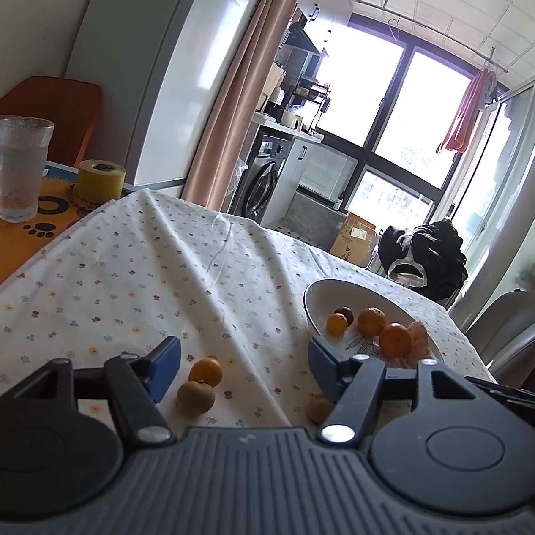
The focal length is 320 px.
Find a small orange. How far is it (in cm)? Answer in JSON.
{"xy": [206, 370], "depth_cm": 23.4}
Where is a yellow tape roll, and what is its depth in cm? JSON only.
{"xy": [100, 180], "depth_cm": 43.4}
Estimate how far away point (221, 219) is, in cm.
56.0
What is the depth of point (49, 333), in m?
0.215
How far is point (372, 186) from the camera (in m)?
2.732
